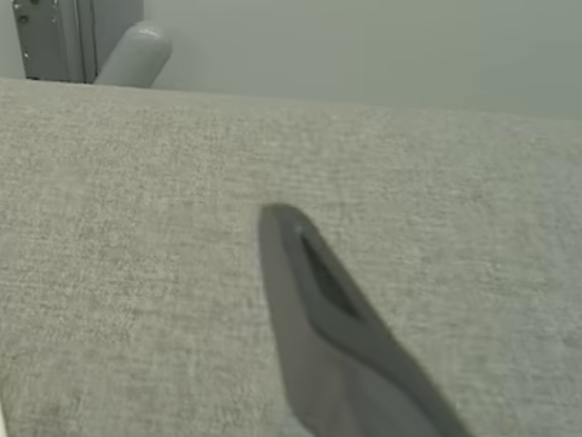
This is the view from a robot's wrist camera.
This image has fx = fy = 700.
Operator: Which one is closer up, the spot at <104, 277> or the spot at <305, 149>?
Robot: spot at <104, 277>
Operator: Give me the depth of the spot at <4, 32>. (Unit: centimetres) Leave out the unit.
Robot: 52.5
Operator: What is the distance between the camera and the spot at <167, 132> (centimetres)? Leave out the unit.
Robot: 22.4
Operator: So how far away from us is the spot at <373, 234> in this picture (centimetres)? Leave out the unit.
Robot: 20.5
